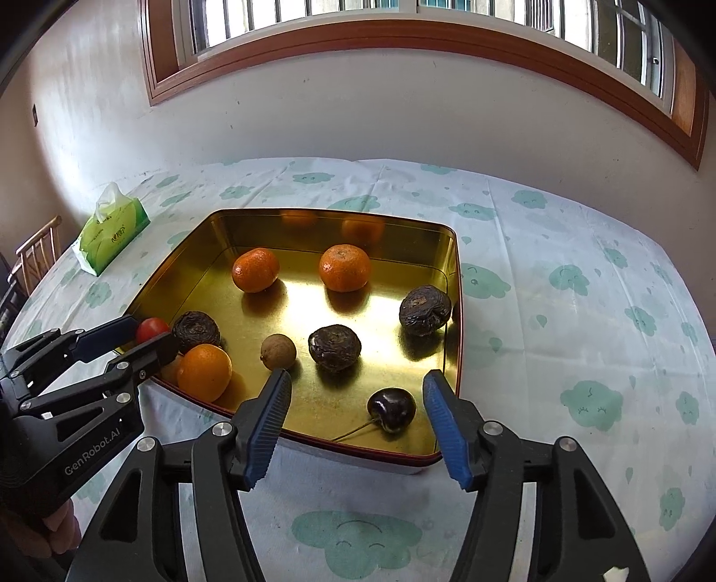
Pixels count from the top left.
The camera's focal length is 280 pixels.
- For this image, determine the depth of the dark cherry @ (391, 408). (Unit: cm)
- 14.4 centimeters
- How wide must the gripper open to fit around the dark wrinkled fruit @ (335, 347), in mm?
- 32 millimeters
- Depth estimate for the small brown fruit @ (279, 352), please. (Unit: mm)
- 172 millimeters
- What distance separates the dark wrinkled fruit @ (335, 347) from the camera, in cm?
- 17.2 centimeters
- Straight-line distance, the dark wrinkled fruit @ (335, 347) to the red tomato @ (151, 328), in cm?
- 13.2 centimeters
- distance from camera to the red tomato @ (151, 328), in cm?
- 15.3 centimeters
